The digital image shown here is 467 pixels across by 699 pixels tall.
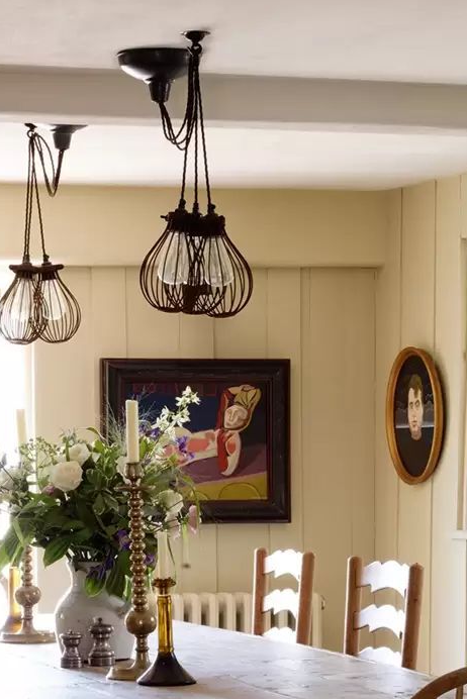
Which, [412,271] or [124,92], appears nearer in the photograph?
[124,92]

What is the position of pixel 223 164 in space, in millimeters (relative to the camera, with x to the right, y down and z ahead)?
(-35, -667, 6277)

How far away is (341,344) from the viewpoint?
7.15m

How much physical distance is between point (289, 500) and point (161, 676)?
3365 mm

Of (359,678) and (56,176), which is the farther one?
(56,176)

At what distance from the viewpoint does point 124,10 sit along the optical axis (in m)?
3.87

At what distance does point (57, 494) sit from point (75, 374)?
9.39 feet

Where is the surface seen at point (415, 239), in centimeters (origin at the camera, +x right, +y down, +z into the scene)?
(71, -43, 681)

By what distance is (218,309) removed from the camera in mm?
4198

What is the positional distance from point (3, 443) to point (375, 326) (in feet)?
5.32

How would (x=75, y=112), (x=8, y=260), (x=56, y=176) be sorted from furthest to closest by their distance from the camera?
(x=8, y=260)
(x=56, y=176)
(x=75, y=112)

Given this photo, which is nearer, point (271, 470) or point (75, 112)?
point (75, 112)

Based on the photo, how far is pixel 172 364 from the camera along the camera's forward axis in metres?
6.94

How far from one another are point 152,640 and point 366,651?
588 millimetres

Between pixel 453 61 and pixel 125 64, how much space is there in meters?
0.83

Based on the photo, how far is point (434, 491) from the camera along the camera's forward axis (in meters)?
6.58

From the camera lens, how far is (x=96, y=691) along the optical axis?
3.64 metres

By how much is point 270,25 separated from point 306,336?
124 inches

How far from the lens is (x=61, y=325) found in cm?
569

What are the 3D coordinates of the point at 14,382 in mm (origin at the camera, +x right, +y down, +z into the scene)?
(-897, 135, 7094)

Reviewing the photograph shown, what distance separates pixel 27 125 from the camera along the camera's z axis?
17.9 feet

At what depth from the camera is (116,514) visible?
403 cm

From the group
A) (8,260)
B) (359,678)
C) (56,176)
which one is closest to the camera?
(359,678)
